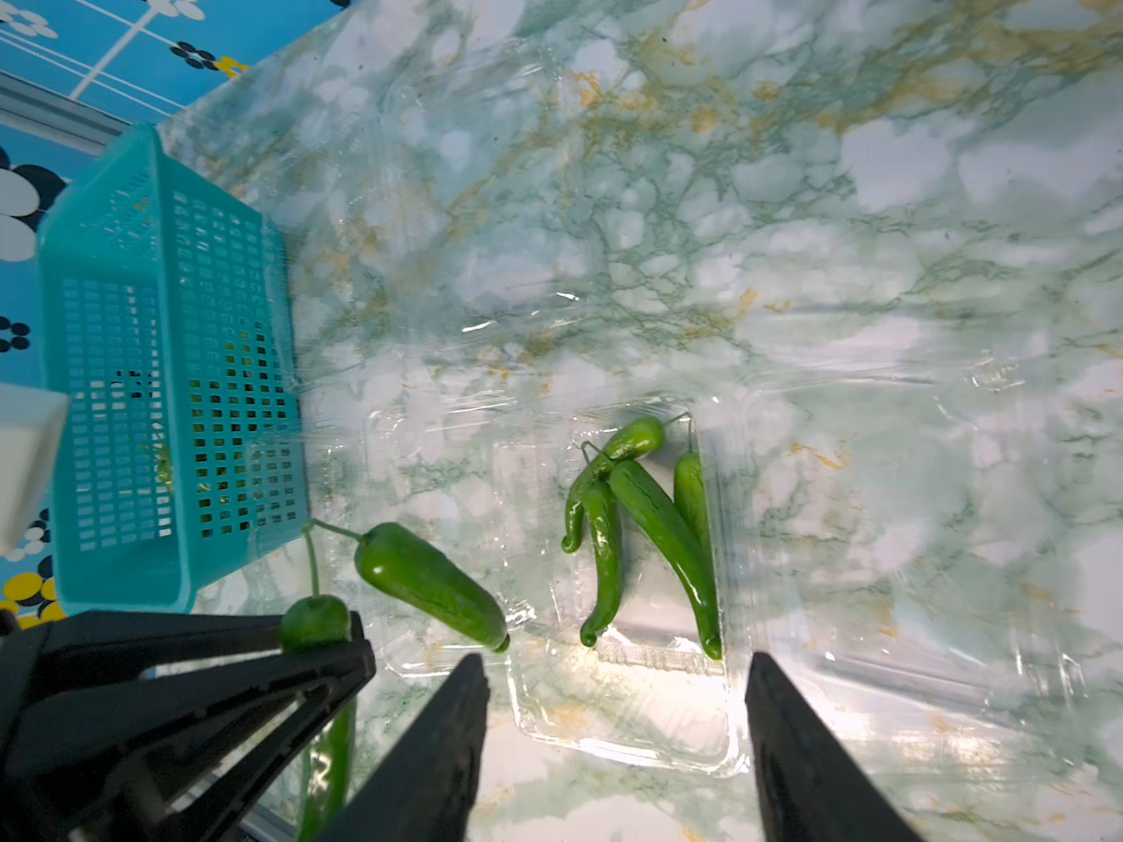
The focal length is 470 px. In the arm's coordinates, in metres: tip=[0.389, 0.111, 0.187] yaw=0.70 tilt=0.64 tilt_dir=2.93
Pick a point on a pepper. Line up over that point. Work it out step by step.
Pepper: pixel (640, 495)
Spot straight below the gripper: (735, 526)
Error right in the picture ~ -0.043 m
Error up in the picture ~ 0.016 m
Picture right, in the arm's axes = (cos(yaw), sin(yaw)) = (cos(0.70), sin(0.70)) = (0.765, 0.644)
Picture up, in the arm's axes = (-sin(yaw), cos(yaw)) = (-0.644, 0.765)
Move = error right * picture right + error up * picture up = -0.043 * (0.765, 0.644) + 0.016 * (-0.644, 0.765) = (-0.043, -0.015) m
Target = tip + move = (0.389, 0.111) + (-0.043, -0.015) = (0.346, 0.096) m
Length of the move = sqrt((-0.043)**2 + (-0.015)**2) = 0.046 m
Lined up to begin with (within 0.02 m)? 0.046 >= 0.02, so no
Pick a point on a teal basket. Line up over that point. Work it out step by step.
Teal basket: pixel (167, 346)
Spot straight below the gripper: (735, 526)
Error right in the picture ~ -0.386 m
Error up in the picture ~ 0.101 m
Picture right, in the arm's axes = (cos(yaw), sin(yaw)) = (cos(0.70), sin(0.70)) = (0.765, 0.644)
Picture up, in the arm's axes = (-sin(yaw), cos(yaw)) = (-0.644, 0.765)
Move = error right * picture right + error up * picture up = -0.386 * (0.765, 0.644) + 0.101 * (-0.644, 0.765) = (-0.360, -0.171) m
Target = tip + move = (0.389, 0.111) + (-0.360, -0.171) = (0.029, -0.060) m
Length of the move = sqrt((-0.360)**2 + (-0.171)**2) = 0.399 m
Lined up to begin with (within 0.02 m)? 0.399 >= 0.02, so no
